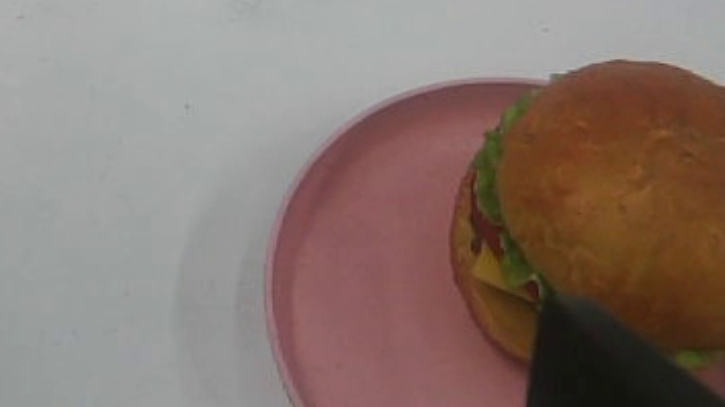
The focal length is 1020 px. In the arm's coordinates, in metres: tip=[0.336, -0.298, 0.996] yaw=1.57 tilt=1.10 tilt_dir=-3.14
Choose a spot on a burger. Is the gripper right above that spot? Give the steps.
Burger: at (640, 203)
Going straight down, the gripper lands: below the picture
Error right in the picture ≈ 0.116 m
Error up in the picture ≈ 0.119 m
Picture right, in the arm's axes = (cos(yaw), sin(yaw)) = (cos(1.57), sin(1.57)) = (0.001, 1.000)
Picture up, in the arm's axes = (-sin(yaw), cos(yaw)) = (-1.000, 0.001)
Move = error right * picture right + error up * picture up = 0.116 * (0.001, 1.000) + 0.119 * (-1.000, 0.001) = (-0.119, 0.116) m
Target = tip + move = (0.336, -0.298) + (-0.119, 0.116) = (0.217, -0.182) m
Distance to move = sqrt((-0.119)^2 + 0.116^2) = 0.166 m
Lined up (within 0.02 m)? 0.166 >= 0.02, so no
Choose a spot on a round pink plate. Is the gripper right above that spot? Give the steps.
Round pink plate: at (375, 315)
Going straight down, the gripper lands: below the picture
Error right in the picture ≈ 0.052 m
Error up in the picture ≈ 0.144 m
Picture right, in the arm's axes = (cos(yaw), sin(yaw)) = (cos(1.57), sin(1.57)) = (0.001, 1.000)
Picture up, in the arm's axes = (-sin(yaw), cos(yaw)) = (-1.000, 0.001)
Move = error right * picture right + error up * picture up = 0.052 * (0.001, 1.000) + 0.144 * (-1.000, 0.001) = (-0.144, 0.052) m
Target = tip + move = (0.336, -0.298) + (-0.144, 0.052) = (0.192, -0.246) m
Distance to move = sqrt((-0.144)^2 + 0.052^2) = 0.153 m
Lined up (within 0.02 m)? 0.153 >= 0.02, so no
